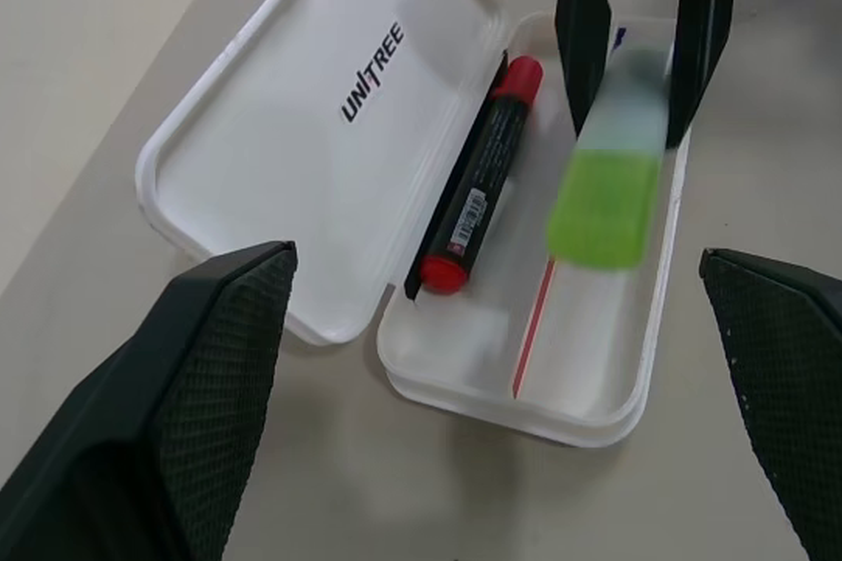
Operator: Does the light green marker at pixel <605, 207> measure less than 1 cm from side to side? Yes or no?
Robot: no
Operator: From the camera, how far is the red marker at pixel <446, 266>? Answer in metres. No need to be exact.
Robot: 0.21
